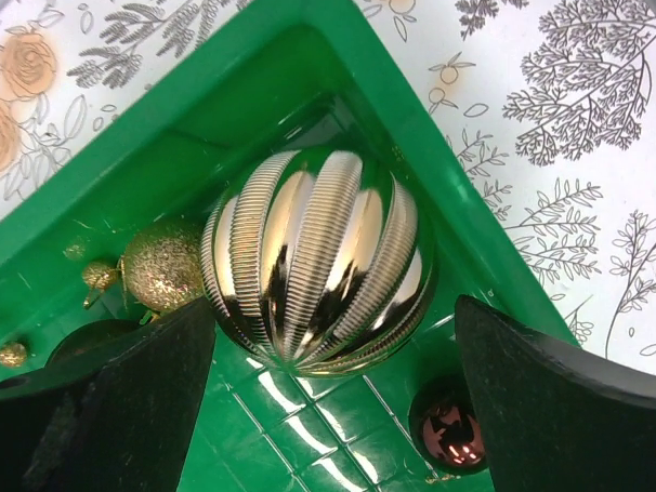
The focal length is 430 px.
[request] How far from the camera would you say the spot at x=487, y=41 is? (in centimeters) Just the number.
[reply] 16.4
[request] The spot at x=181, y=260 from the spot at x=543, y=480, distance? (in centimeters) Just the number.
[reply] 13.2
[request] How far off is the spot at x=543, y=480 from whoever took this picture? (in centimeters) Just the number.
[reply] 8.4
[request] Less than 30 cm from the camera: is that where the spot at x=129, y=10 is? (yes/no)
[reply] yes
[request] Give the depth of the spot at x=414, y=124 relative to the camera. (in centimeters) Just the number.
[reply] 11.8
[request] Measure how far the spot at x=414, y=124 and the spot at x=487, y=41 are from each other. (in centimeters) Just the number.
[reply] 7.5
